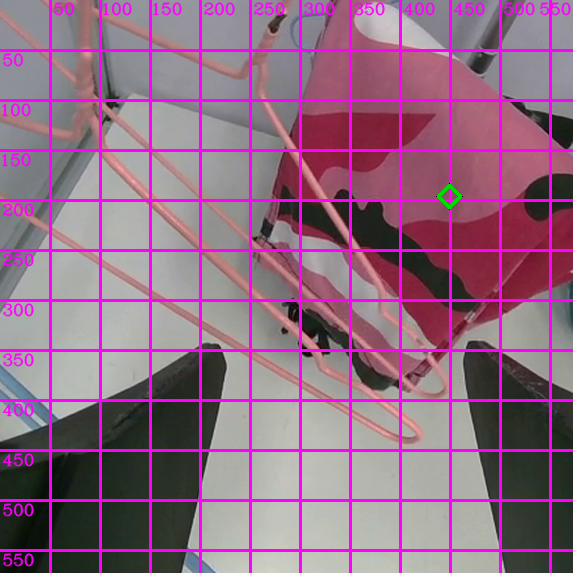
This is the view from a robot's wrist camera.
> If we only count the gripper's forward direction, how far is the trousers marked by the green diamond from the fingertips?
17.3 centimetres
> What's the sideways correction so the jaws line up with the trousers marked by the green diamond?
6.9 centimetres to the right
